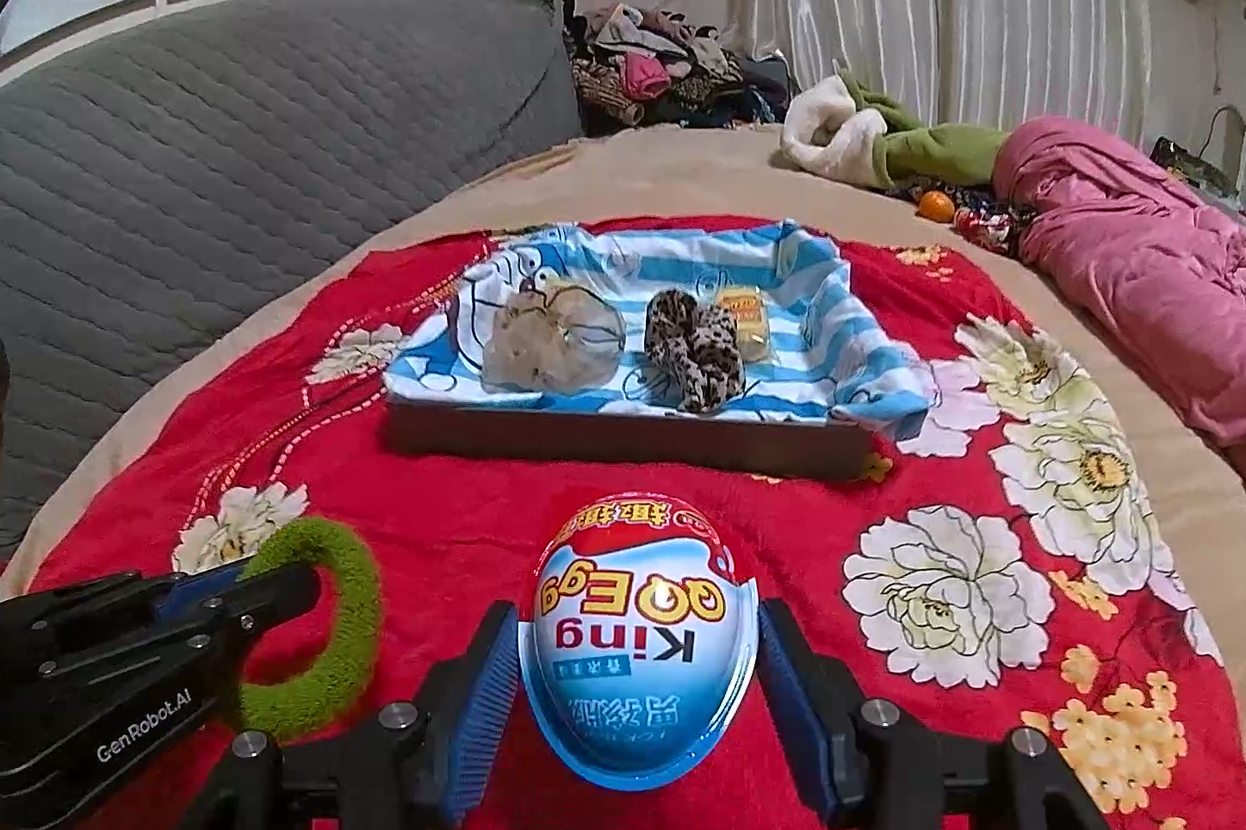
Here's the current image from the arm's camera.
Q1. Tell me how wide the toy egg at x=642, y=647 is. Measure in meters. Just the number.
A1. 0.049

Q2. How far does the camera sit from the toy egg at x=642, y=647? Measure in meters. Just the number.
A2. 0.091

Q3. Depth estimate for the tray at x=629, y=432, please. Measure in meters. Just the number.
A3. 0.302

